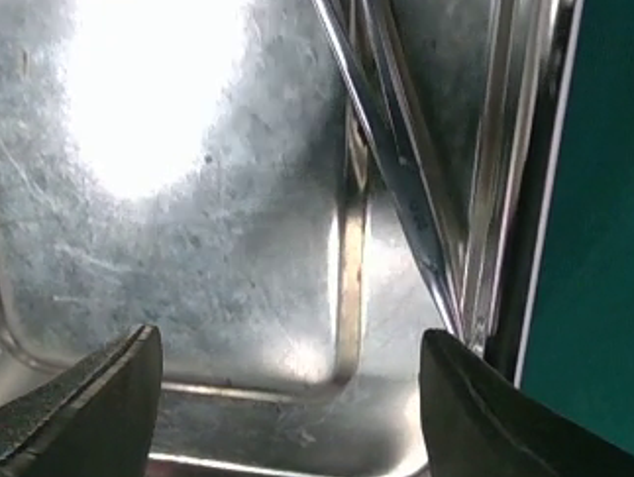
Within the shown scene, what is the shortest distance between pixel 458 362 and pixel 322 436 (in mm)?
82

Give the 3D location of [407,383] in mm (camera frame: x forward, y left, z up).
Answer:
(187, -22, -36)

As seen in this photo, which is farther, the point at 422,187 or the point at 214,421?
the point at 214,421

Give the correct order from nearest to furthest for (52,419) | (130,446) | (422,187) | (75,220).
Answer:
(52,419) < (130,446) < (422,187) < (75,220)

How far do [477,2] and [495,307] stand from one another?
5.9cm

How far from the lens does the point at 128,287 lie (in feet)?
0.617

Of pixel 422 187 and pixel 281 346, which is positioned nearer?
pixel 422 187

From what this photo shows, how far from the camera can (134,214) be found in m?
0.178

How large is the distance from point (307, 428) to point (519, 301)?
72 mm

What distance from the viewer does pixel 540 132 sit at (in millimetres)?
141

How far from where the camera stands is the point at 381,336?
0.181 meters

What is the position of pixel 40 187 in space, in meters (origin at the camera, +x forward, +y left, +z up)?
(0.180, 0.065, 0.012)

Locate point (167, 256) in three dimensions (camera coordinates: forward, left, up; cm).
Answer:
(18.2, 3.5, -0.4)

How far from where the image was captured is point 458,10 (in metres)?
0.143

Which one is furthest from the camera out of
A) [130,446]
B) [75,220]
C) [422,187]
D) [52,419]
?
[75,220]

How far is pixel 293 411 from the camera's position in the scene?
7.67 inches

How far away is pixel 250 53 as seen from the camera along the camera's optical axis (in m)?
0.155

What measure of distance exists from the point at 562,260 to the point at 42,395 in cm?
11.1

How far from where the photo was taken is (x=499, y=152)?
151 mm

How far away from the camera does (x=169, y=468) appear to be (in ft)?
0.659

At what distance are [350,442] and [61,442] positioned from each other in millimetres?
112

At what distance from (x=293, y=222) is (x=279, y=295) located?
2.0 centimetres

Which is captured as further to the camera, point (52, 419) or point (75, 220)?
point (75, 220)
